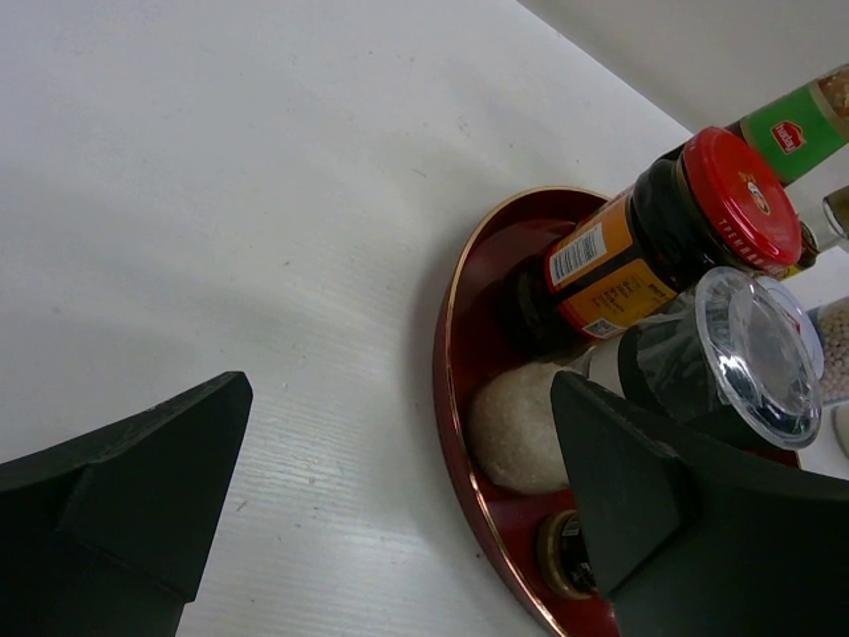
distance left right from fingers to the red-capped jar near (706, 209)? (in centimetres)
That's 11.6 cm to the right.
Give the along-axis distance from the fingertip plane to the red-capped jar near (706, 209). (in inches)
About 3.0 in along the axis.
